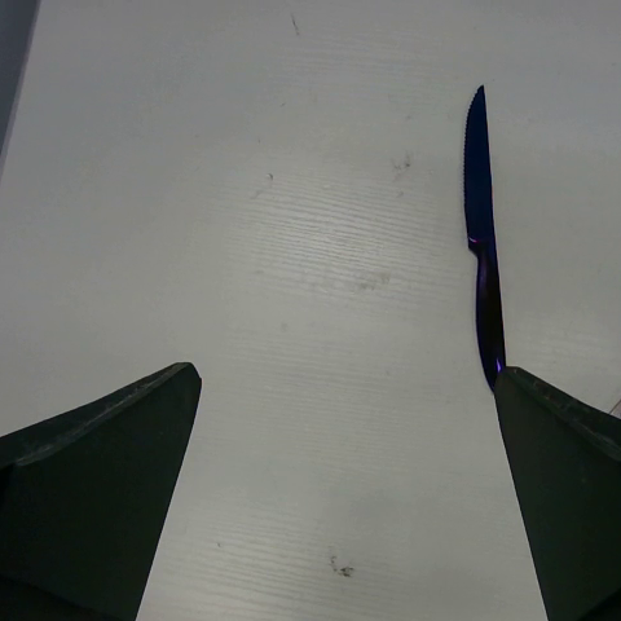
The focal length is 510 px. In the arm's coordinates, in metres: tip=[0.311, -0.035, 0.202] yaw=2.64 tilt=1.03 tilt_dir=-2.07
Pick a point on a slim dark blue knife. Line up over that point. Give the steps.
Slim dark blue knife: pixel (478, 155)
Spot straight below the gripper: (356, 386)
Gap right in the image ≈ 0.083 m
Gap up in the image ≈ 0.158 m
Image right, in the arm's axes = (cos(yaw), sin(yaw)) = (cos(2.64), sin(2.64)) = (-0.877, 0.481)
Image up, in the arm's axes = (-sin(yaw), cos(yaw)) = (-0.481, -0.877)
Move = gap right × image right + gap up × image up = 0.083 × (-0.877, 0.481) + 0.158 × (-0.481, -0.877) = (-0.149, -0.099) m
New position = tip + move = (0.311, -0.035) + (-0.149, -0.099) = (0.162, -0.134) m
Distance to move = √((-0.149)² + (-0.099)²) = 0.179 m
Already lined up (within 0.02 m)? 0.179 ≥ 0.02, so no
